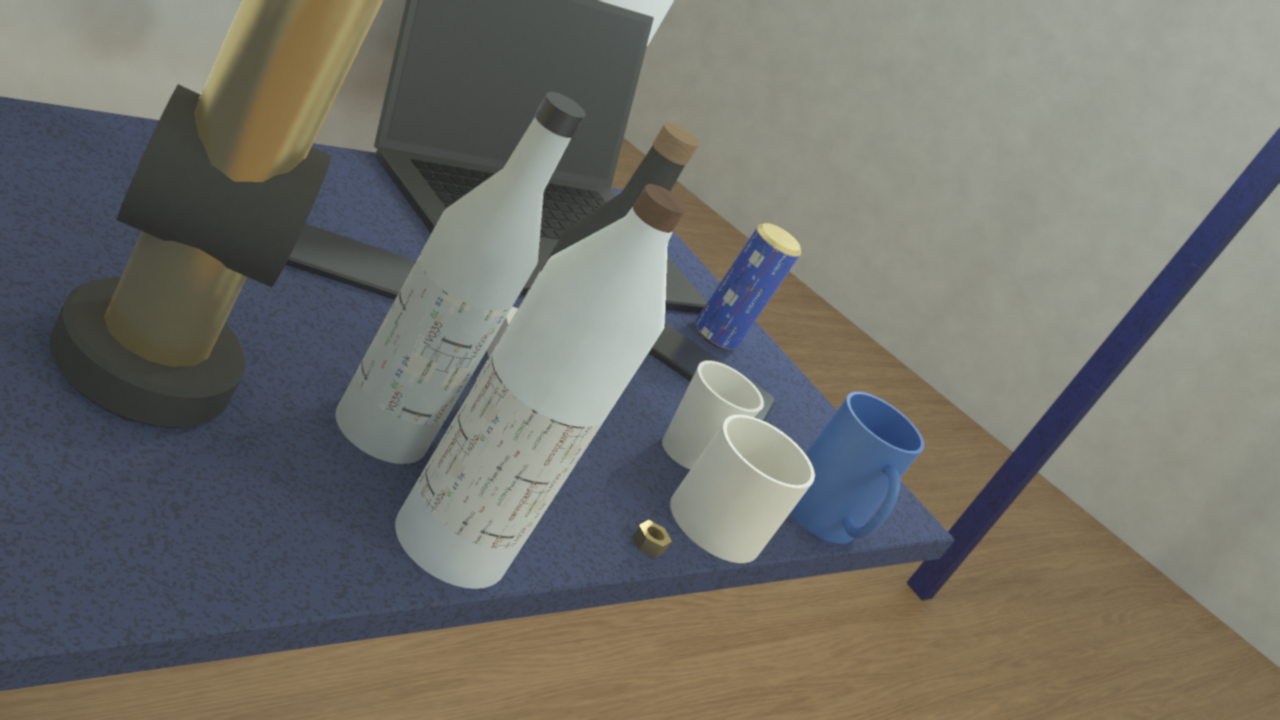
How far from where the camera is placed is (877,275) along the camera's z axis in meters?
4.121

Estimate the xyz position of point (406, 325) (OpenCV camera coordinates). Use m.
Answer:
(-0.167, -0.025, 1.084)

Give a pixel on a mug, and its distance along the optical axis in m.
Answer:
(738, 492), 1.237 m

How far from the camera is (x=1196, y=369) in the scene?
12.368 feet

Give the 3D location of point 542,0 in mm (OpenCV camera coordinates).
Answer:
(-104, -382, 1609)

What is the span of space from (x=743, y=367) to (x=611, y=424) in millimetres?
277

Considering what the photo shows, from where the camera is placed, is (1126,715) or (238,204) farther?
(1126,715)

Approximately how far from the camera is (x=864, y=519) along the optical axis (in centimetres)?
138.5

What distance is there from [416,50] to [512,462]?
655 mm

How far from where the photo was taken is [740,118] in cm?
422.6

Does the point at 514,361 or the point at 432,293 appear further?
the point at 432,293

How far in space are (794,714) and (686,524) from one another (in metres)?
1.413

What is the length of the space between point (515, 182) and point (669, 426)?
0.387m

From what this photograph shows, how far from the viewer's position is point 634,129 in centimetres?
439.0

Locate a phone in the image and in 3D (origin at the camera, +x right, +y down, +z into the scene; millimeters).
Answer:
(350, 262), at (-253, -85, 1322)

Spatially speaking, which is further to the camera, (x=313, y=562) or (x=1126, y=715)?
(x=1126, y=715)

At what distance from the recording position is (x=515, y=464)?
1.006 m

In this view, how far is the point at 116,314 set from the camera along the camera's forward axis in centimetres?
101.8

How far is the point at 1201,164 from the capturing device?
12.054 feet
